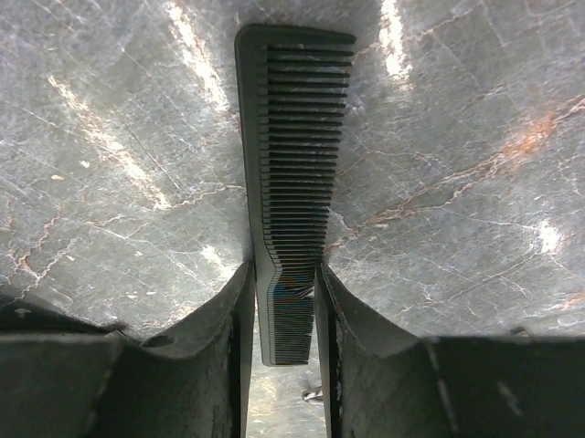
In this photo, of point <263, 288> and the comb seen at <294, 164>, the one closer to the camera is the comb seen at <294, 164>.
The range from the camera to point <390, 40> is 8.6 centimeters.
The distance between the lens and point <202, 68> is 9.2 centimeters.
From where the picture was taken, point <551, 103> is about 9.6 centimeters away.
